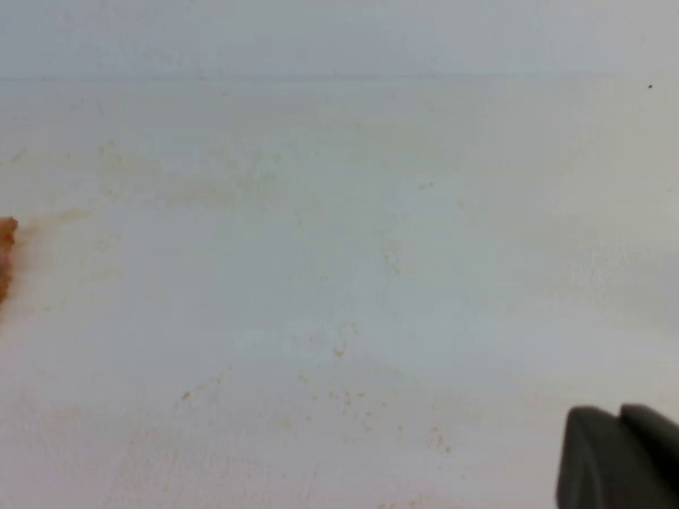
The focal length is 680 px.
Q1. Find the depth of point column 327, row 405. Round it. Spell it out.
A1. Eleven inches.

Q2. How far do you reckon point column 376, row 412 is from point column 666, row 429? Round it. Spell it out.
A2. Seven inches.

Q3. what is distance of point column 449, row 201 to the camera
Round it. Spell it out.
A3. Fifteen inches.

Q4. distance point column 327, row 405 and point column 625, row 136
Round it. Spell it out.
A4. Eleven inches.

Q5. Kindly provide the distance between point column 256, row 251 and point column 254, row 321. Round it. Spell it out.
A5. Two inches.

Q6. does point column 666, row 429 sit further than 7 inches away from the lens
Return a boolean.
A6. False

